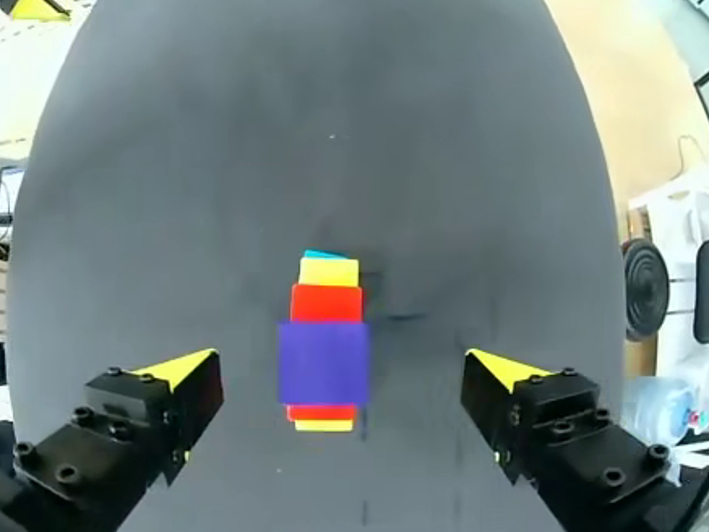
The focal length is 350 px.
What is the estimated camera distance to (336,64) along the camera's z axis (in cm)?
29.3

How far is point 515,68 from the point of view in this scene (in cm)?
31.7

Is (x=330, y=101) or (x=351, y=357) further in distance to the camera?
(x=330, y=101)

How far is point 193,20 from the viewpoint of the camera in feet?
0.935

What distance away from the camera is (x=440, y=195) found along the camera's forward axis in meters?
0.285

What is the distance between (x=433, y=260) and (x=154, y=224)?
237mm

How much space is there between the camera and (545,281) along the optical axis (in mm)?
285

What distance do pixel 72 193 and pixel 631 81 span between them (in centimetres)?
249.9

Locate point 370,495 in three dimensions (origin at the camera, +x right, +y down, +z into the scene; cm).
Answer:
(1.3, 19.6, 24.4)

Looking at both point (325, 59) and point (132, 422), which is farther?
point (325, 59)

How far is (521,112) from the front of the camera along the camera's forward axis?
308mm

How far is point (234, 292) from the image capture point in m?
0.256

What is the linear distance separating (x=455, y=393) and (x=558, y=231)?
18.3cm

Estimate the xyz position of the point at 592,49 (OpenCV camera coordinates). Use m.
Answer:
(1.424, -1.239, 1.350)

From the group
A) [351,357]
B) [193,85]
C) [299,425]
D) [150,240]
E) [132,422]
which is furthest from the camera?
[193,85]

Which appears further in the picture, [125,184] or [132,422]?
[125,184]

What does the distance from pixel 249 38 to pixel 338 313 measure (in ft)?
1.019

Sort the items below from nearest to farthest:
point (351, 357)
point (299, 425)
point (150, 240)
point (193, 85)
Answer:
1. point (351, 357)
2. point (299, 425)
3. point (150, 240)
4. point (193, 85)

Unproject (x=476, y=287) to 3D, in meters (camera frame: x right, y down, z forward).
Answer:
(0.102, 0.020, 0.277)

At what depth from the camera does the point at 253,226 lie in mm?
265

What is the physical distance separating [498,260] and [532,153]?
0.123 meters

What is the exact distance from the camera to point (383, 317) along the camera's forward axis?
26.6 centimetres

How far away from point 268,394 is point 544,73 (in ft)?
1.479
